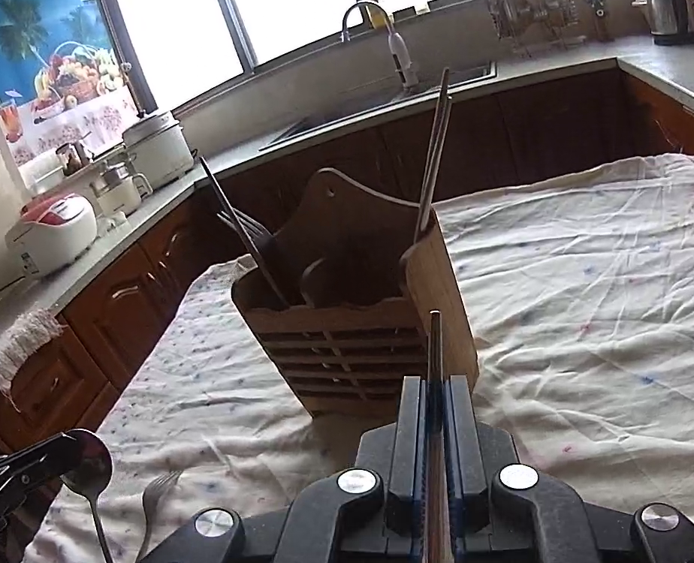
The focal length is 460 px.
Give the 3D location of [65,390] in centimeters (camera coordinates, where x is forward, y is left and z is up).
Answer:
(100.7, 73.4, -27.6)

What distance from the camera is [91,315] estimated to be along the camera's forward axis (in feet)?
3.696

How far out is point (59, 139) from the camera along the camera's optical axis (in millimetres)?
1744

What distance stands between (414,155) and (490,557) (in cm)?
132.5

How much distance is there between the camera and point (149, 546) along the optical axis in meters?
0.324

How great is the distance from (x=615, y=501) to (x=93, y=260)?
136.9 cm

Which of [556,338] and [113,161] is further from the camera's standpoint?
[113,161]

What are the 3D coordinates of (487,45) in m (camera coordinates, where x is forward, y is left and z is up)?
(1.520, -0.500, 0.893)

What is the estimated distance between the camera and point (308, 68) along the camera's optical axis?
71.58 inches

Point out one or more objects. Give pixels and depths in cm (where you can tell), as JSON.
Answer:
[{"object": "metal chopstick", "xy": [435, 356]}, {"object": "wooden holder", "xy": [360, 326], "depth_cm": 29.8}, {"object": "spoon", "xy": [91, 465], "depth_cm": 21.3}]

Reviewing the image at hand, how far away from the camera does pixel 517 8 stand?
1283 millimetres

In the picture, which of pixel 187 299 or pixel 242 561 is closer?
pixel 242 561

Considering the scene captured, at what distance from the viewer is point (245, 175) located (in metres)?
1.498

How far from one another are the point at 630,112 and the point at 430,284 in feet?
3.570

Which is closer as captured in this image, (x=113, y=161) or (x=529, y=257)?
(x=529, y=257)

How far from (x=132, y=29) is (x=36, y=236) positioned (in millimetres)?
1505

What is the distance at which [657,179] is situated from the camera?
0.461 m

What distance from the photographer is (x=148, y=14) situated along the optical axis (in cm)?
201.6
